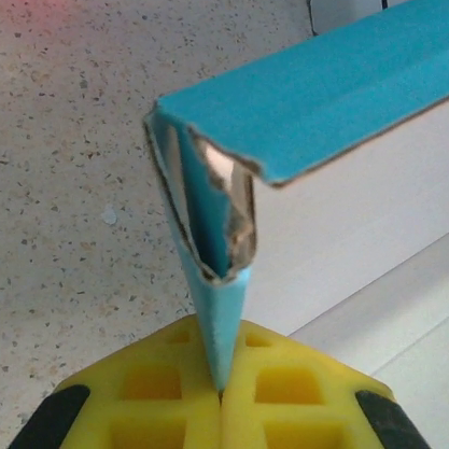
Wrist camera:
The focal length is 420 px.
Are my finger tips less than 4.5cm off from the paper box at pixel (373, 120)? Write 1 for yes and 0 for no. -> 0
